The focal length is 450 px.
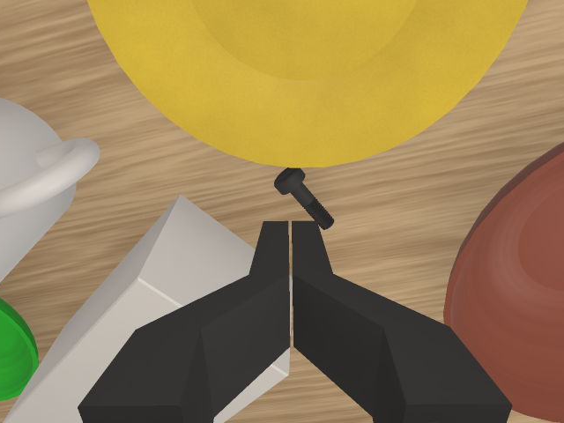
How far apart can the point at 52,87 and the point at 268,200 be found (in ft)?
0.374

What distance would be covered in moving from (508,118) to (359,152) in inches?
2.77

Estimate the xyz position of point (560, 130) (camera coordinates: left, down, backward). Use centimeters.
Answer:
(-12.8, -3.7, -20.7)

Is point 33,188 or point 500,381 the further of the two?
point 500,381

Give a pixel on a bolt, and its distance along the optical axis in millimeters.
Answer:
[302, 195], 217 millimeters

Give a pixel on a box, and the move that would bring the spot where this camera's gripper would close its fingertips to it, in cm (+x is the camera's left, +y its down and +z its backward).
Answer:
(136,299), offset (5.9, 2.3, -6.4)

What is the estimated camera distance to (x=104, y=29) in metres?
0.180

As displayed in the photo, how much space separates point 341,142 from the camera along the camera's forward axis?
0.660 feet

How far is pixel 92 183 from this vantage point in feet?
0.761

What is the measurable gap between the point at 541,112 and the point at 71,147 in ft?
0.679

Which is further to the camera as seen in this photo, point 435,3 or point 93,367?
point 93,367

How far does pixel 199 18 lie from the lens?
0.611 ft

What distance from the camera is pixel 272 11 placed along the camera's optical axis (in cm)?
18.4

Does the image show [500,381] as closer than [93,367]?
No

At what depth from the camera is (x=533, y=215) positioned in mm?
225

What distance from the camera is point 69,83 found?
0.677 ft

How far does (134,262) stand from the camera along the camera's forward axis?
208 mm

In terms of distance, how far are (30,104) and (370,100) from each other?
0.157 metres

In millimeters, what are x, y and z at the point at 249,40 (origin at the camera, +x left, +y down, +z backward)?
(14, -72, -190)
